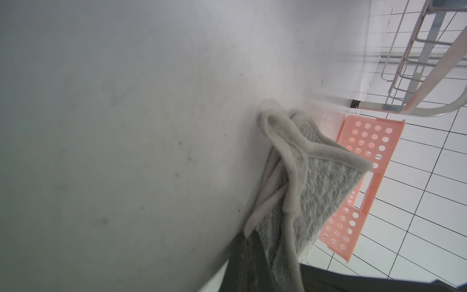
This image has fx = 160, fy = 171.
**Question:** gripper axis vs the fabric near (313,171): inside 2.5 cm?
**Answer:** nope

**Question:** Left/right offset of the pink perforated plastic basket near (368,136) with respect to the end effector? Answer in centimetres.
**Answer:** right by 22.4 cm

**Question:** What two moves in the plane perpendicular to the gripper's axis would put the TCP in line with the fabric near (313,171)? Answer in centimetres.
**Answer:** right by 4.7 cm, up by 2.9 cm

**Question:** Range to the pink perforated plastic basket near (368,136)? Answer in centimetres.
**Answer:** about 27.7 cm

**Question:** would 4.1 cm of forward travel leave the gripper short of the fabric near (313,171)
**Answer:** nope

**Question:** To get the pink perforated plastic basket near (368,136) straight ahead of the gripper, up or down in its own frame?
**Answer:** down

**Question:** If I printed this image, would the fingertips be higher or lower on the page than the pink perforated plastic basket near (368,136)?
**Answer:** lower

